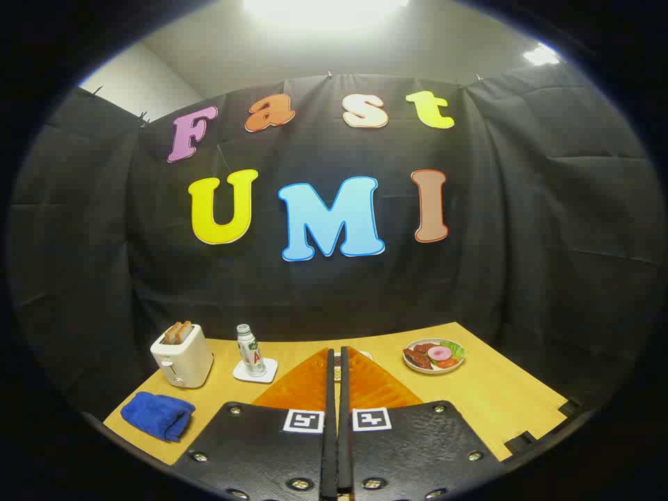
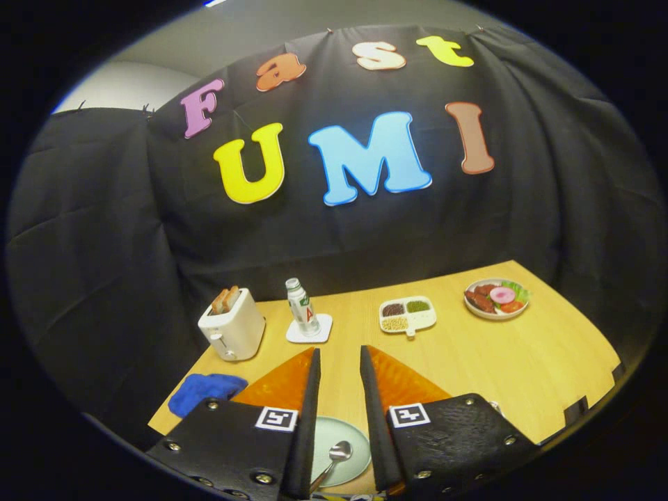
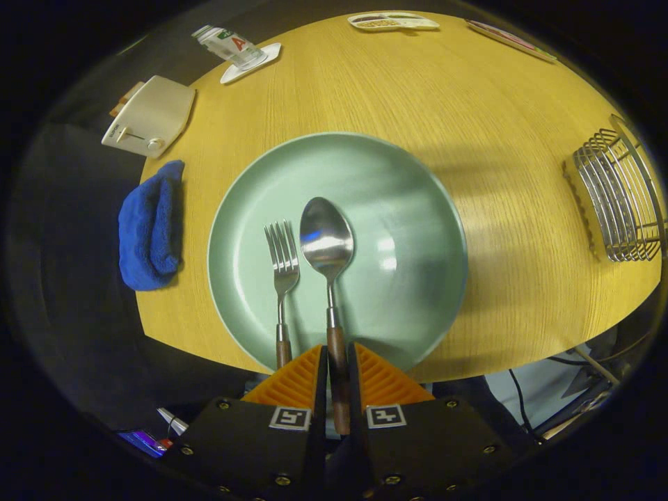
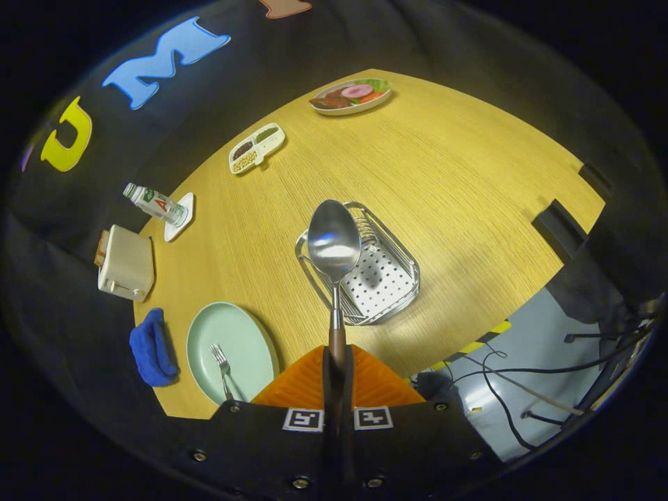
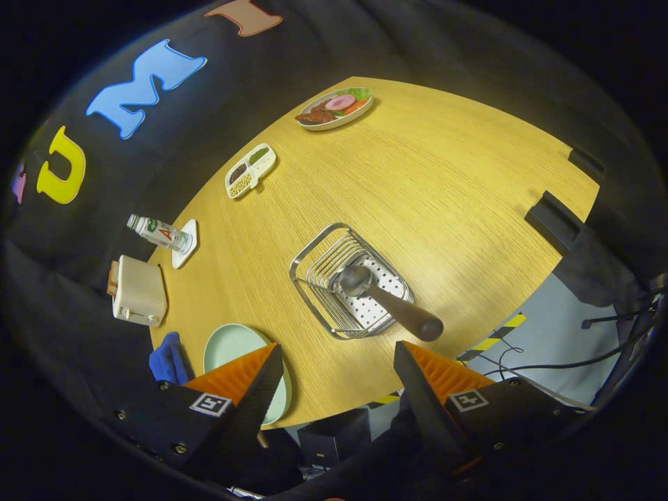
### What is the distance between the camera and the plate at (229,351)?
12.1 inches.

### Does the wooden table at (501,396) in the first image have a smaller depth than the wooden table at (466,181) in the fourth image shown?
No.

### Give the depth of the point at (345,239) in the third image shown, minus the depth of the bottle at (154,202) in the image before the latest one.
-10.6 inches.

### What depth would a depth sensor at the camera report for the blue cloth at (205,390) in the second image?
13.7 inches.

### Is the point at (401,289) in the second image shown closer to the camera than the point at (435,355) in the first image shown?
No.

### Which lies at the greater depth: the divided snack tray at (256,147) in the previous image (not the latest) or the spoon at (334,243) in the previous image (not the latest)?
The divided snack tray.

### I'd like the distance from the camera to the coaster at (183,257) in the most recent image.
20.6 inches.

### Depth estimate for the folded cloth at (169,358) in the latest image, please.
13.1 inches.

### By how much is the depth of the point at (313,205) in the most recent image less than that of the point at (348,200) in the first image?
16.9 inches.

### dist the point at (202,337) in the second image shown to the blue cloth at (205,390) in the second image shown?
26.6 inches.

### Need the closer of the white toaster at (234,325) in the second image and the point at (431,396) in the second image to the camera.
The point at (431,396) in the second image.

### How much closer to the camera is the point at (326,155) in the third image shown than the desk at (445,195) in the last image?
3.9 inches.

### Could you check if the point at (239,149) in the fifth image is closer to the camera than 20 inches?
No.

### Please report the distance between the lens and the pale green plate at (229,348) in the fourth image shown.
11.1 inches.

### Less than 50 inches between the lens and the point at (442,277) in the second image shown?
Yes.

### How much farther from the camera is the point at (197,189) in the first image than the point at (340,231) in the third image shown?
23.5 inches.

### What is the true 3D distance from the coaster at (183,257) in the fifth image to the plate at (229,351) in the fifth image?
14.2 inches.

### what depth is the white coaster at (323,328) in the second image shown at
25.2 inches.

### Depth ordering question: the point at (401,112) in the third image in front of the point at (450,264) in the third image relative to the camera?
No.

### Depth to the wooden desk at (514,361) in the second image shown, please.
12.4 inches.

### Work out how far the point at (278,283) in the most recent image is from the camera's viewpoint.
12.9 inches.

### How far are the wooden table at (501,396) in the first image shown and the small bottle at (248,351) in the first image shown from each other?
27.8 inches.

